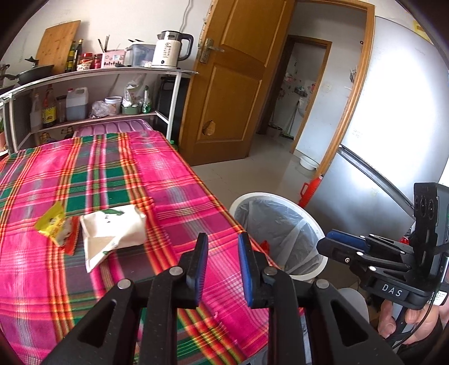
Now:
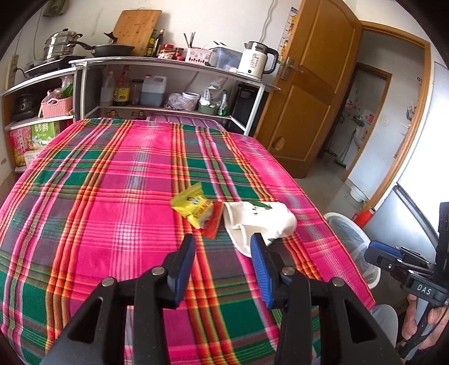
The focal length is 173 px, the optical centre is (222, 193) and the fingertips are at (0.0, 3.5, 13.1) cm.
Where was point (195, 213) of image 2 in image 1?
[52, 234]
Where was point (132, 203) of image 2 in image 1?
[24, 232]
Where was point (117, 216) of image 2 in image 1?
[15, 246]
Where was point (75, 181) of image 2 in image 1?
out of view
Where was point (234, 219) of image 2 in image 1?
[89, 232]
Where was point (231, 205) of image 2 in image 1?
[85, 218]
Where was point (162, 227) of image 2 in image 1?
[39, 249]
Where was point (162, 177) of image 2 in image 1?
[47, 201]
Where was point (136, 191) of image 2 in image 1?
[27, 220]
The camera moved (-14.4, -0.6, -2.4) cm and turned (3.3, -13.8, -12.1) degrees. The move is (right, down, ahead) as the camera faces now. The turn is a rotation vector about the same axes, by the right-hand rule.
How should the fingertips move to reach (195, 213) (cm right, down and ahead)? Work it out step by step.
Match in image 1: (52, 234)
Lens distortion: too large to triangulate
Depth by eye ≈ 19.3 cm
Right of the camera ≈ -3.0 cm
Down from the camera ≈ 2.4 cm
From the fingertips = (right, down, depth) − fingertips = (-3.0, 2.4, 19.3) − (0.0, 3.5, 13.1) = (-3.0, -1.1, 6.2) cm
Would the fingertips close on that exact spot? no
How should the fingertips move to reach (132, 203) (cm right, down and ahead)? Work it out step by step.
Match in image 1: (24, 232)
Lens distortion: too large to triangulate
Depth by eye ≈ 20.1 cm
Right of the camera ≈ -11.5 cm
Down from the camera ≈ 1.4 cm
From the fingertips = (right, down, depth) − fingertips = (-11.5, 1.4, 20.1) − (0.0, 3.5, 13.1) = (-11.5, -2.1, 7.0) cm
Would the fingertips close on that exact spot? no
